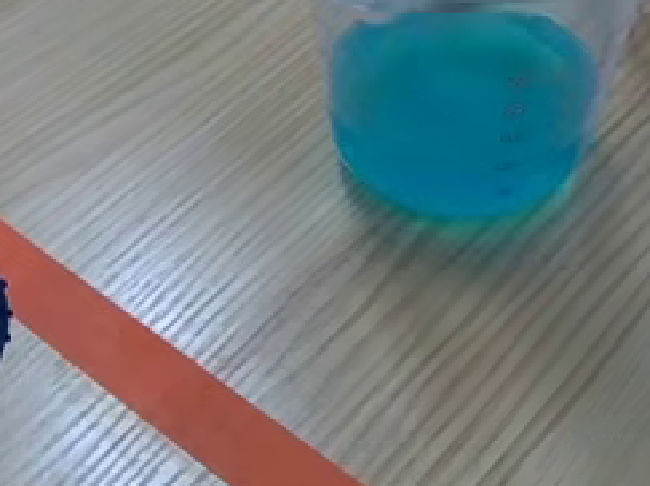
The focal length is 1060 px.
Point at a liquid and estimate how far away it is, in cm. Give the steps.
Pixel: (458, 108)
Edge pixels: (333, 113), (589, 113)
Apparent size = 589 - 333 = 256 px
Physical size ≈ 6.7 cm
Distance = focal length × physical size / apparent size = 1060 × 6.7 / 256 = 27.7 cm
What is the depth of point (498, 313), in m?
0.273
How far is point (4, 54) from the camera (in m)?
0.349
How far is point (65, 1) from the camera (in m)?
0.366
